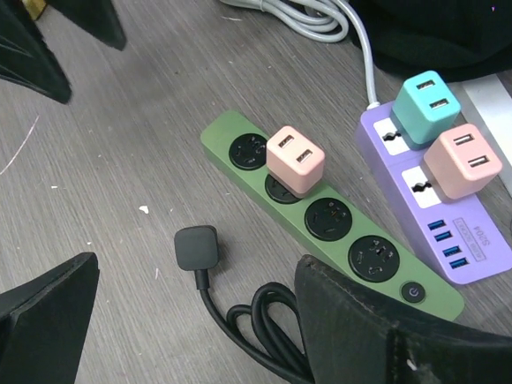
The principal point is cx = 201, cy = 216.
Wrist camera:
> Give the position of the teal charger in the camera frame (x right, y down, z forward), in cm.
15.9, -7.8, 26.9
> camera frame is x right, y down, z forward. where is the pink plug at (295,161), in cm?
6.7, -4.0, 27.2
